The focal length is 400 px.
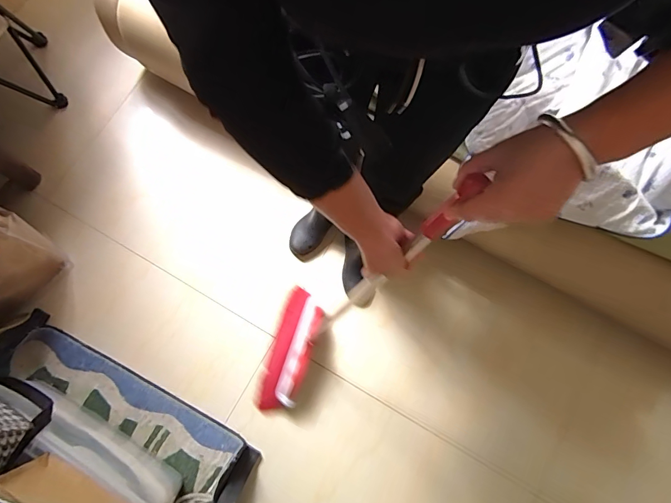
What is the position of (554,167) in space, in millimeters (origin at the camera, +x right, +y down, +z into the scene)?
(164, -64, 322)

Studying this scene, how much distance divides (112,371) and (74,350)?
12.9cm

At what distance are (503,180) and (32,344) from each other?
1.205 metres

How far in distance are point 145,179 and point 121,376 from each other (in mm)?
595

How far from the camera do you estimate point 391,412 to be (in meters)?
1.137

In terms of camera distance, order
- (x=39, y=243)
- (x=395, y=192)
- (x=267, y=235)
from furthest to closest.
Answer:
(x=267, y=235) > (x=39, y=243) > (x=395, y=192)

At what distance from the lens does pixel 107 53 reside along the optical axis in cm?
132.0

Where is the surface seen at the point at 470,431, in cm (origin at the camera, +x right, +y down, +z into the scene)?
(36.2, 49.2, 113.5)

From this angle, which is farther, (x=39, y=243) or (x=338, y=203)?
(x=39, y=243)

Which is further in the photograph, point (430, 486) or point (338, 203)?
point (430, 486)

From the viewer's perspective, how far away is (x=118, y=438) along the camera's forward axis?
39.06 inches

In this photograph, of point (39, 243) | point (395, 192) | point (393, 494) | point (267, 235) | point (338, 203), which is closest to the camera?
point (338, 203)

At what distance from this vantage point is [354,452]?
3.616 feet

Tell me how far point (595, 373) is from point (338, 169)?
1.062m

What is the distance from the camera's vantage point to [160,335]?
1.080 metres

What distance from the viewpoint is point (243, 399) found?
42.08 inches

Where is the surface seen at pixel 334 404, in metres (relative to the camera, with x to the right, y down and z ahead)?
(-0.006, 0.425, 1.115)

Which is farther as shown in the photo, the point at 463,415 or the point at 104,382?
the point at 463,415

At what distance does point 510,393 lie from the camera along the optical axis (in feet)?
3.737

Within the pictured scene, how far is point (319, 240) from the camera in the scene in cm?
116.2

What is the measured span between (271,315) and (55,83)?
1.014 meters

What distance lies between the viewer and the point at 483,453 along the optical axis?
1.125 m

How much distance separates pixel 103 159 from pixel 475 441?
135.4cm
